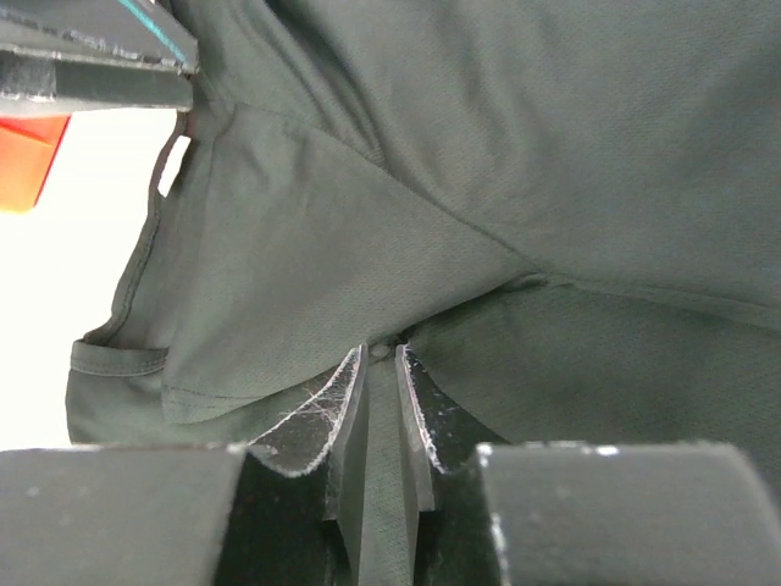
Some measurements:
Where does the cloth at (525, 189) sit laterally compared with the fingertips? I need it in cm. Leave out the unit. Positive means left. -4.7
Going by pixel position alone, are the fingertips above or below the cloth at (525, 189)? below
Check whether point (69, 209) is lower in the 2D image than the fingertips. no
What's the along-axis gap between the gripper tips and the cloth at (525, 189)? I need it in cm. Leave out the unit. 4.6
